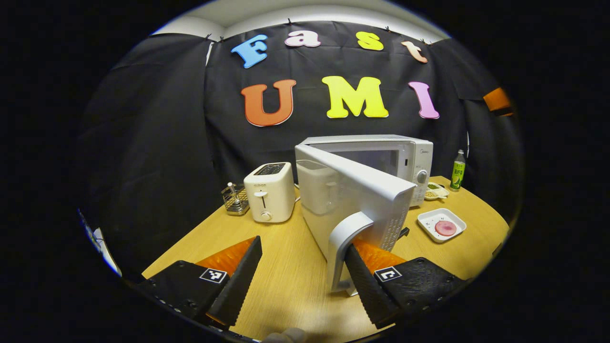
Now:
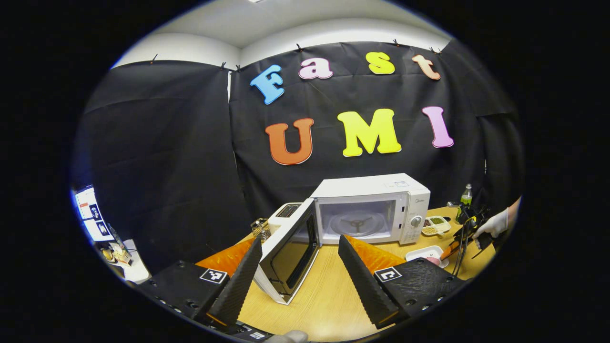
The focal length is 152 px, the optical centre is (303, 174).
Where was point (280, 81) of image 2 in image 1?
[264, 47]
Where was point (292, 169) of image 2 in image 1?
[269, 131]
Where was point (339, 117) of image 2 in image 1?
[324, 80]
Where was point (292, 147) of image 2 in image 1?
[270, 108]
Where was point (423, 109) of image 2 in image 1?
[409, 83]
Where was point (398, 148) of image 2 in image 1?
[385, 114]
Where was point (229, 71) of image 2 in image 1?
[212, 42]
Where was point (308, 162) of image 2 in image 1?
[287, 123]
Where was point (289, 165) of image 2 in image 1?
[266, 126]
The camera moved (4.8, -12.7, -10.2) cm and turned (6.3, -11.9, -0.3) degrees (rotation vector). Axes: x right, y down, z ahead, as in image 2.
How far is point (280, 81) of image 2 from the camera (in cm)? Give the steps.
Same point in image 1: (264, 47)
Lens distortion: too large to triangulate
Estimated depth: about 81.6 cm
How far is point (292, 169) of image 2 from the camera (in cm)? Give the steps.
Same point in image 1: (269, 131)
Lens distortion: too large to triangulate
Estimated depth: about 86.8 cm
